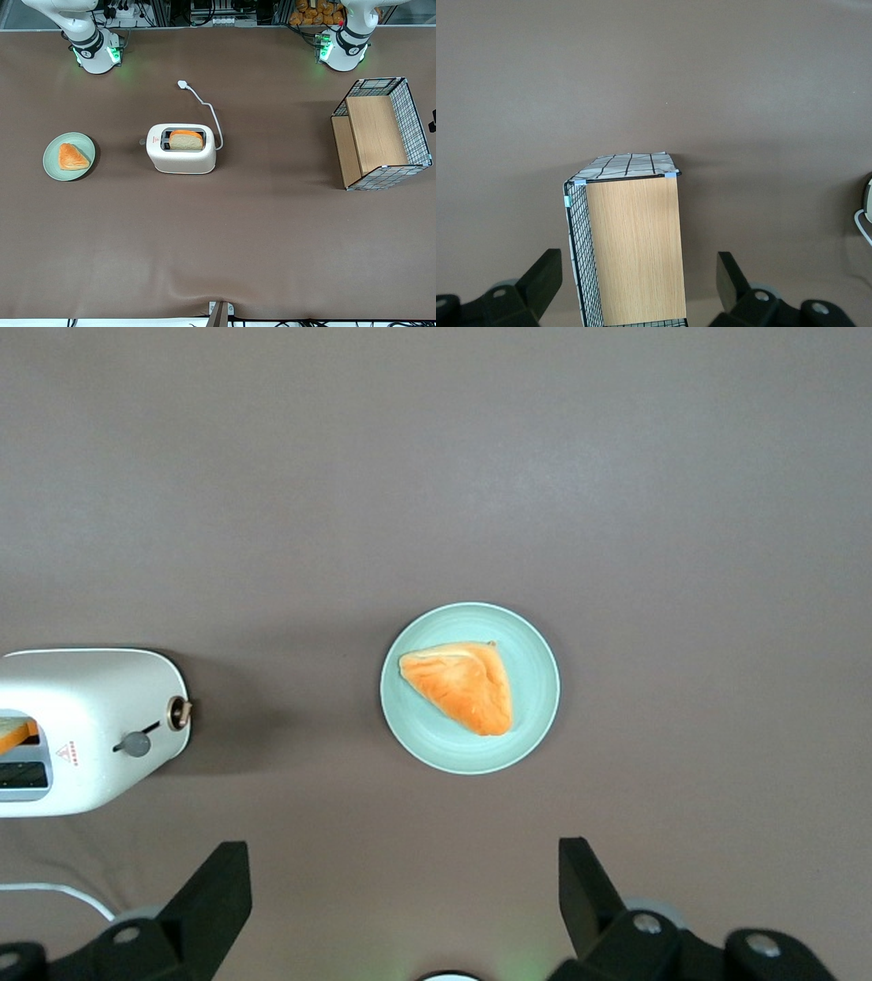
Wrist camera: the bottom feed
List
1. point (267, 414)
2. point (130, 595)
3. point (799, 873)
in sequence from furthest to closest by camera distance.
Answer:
point (799, 873)
point (130, 595)
point (267, 414)

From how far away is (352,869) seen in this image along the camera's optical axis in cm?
66.2

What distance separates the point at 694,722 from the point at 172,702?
0.59 metres

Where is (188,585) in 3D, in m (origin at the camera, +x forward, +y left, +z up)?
(0.591, 0.287, 0.079)

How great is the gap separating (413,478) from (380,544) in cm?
7.8

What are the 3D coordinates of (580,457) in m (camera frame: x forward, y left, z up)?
(0.555, -0.146, 0.210)

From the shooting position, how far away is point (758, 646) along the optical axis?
59.3 cm

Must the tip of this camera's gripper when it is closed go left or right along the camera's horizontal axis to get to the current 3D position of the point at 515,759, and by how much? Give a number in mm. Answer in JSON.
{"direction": "right", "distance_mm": 95}

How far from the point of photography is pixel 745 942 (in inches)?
3.50

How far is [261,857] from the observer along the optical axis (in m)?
0.66

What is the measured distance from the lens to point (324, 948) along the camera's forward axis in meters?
0.69

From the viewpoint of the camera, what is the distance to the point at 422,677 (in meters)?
0.57

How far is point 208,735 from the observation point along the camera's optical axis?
0.63 m

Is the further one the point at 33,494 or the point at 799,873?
the point at 799,873

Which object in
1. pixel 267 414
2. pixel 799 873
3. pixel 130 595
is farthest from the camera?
pixel 799 873

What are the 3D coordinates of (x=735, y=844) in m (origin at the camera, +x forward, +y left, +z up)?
(0.645, -0.363, -0.234)

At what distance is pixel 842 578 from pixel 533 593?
1.124 feet

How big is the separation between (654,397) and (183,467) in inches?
19.93

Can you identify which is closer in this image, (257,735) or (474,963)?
(257,735)

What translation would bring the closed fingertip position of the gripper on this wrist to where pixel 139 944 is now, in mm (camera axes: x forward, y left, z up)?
(-64, 43, 2)

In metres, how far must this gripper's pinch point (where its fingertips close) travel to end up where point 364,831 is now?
0.53

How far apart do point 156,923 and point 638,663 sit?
57.3 cm

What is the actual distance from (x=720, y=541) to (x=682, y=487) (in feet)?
0.24

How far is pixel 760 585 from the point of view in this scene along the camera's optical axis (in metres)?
0.58

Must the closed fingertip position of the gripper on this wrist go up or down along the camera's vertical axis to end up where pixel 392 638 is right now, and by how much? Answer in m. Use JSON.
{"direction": "up", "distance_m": 0.072}

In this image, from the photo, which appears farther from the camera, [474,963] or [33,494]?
[474,963]

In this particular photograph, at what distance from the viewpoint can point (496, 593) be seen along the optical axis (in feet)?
1.92
